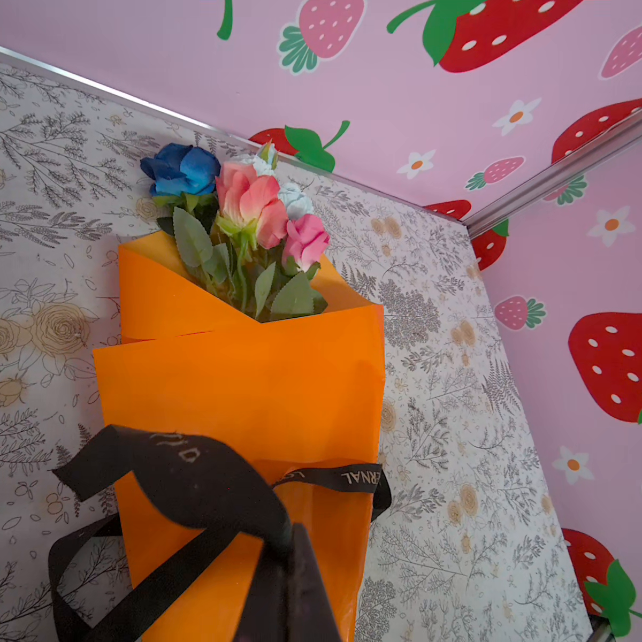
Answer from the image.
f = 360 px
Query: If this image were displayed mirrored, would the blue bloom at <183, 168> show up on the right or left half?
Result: right
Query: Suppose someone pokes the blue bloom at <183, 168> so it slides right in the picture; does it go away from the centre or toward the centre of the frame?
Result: toward the centre
